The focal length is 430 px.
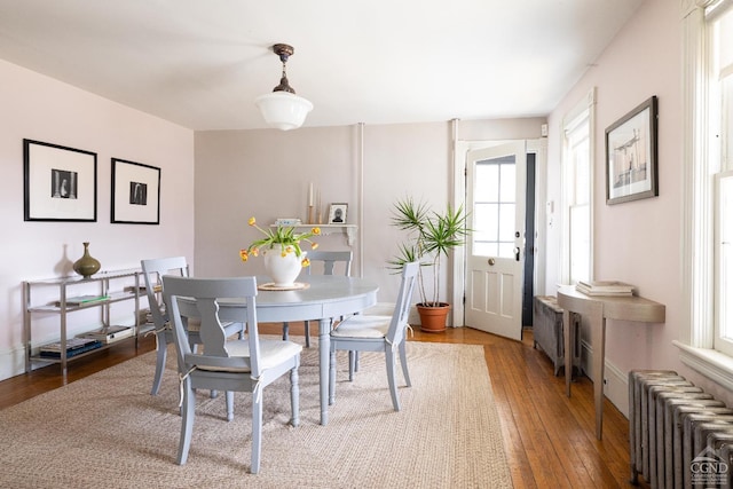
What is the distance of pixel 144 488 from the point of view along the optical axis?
1.85m

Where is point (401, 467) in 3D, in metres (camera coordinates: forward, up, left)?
(2.03, -1.07, -0.17)

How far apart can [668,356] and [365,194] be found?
12.0ft

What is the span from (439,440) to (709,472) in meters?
1.23

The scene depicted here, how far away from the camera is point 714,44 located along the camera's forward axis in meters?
1.83

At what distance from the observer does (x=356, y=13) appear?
2.54m

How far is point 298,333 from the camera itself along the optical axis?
4.75 m

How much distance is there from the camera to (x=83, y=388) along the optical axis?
304 cm

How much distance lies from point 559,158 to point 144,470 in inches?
162

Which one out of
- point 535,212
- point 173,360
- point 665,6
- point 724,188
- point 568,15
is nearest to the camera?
point 724,188

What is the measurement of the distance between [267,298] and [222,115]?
3.22 m

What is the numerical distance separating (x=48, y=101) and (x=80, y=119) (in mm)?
336

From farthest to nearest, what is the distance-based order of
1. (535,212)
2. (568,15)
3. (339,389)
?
(535,212) → (339,389) → (568,15)

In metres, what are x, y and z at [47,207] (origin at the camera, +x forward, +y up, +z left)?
(3.60, 0.31, 2.70)

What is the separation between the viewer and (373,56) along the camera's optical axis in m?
3.18

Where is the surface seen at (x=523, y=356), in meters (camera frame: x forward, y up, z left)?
(3.89, -1.03, -1.44)

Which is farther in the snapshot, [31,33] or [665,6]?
[31,33]

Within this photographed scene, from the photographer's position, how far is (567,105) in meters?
3.98

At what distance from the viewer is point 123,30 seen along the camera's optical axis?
276 cm

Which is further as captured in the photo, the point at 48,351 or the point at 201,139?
the point at 201,139

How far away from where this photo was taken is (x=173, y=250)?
534cm

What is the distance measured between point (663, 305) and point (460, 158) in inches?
123

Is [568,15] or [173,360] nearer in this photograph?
[568,15]
